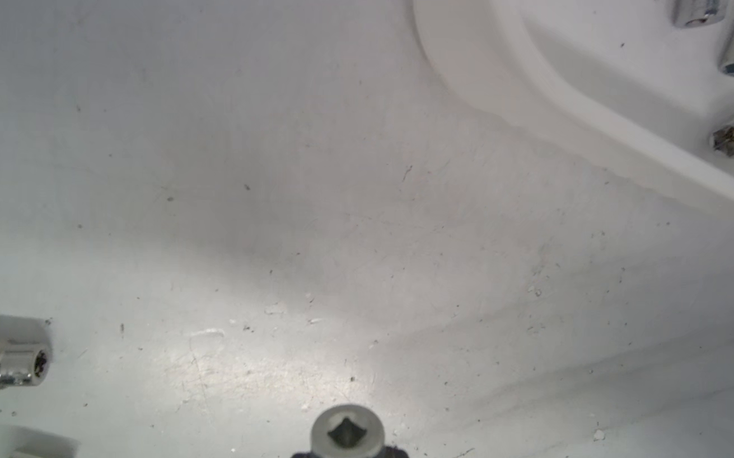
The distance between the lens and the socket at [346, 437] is eighty millimetres.
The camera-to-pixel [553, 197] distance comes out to one hundred eighty-seven millimetres.
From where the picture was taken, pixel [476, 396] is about one hundred ninety-five millimetres away.
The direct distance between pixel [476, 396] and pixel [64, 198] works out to one hundred ninety-eight millimetres.
